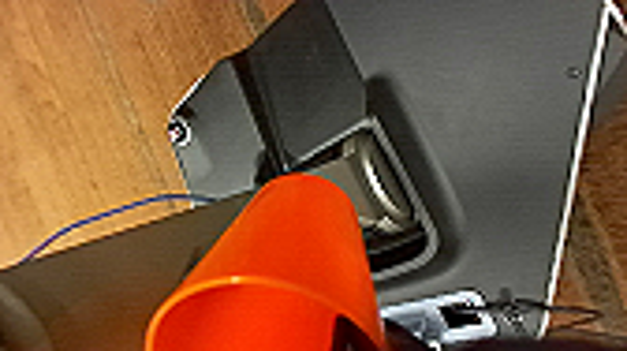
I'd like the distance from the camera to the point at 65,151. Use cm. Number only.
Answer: 146.8
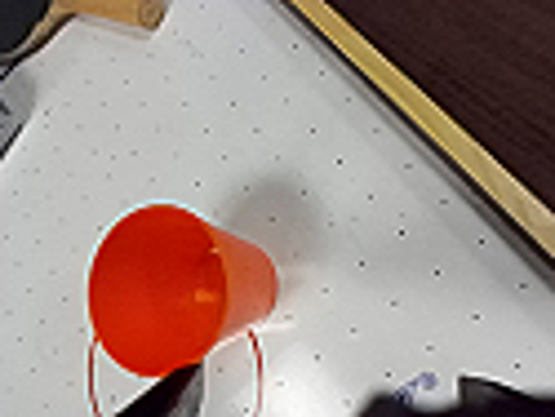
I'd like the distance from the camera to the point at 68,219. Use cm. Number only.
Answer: 29.3
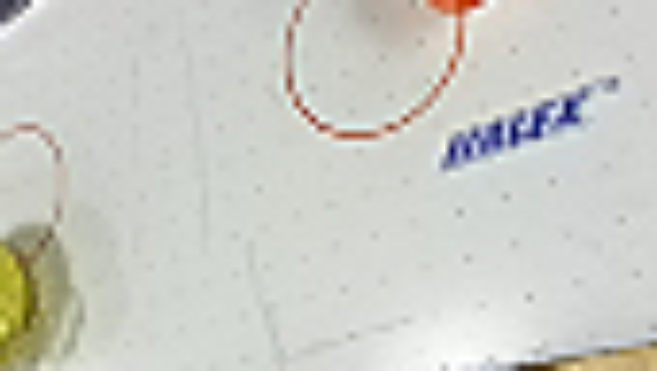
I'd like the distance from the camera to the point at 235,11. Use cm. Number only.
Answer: 48.7
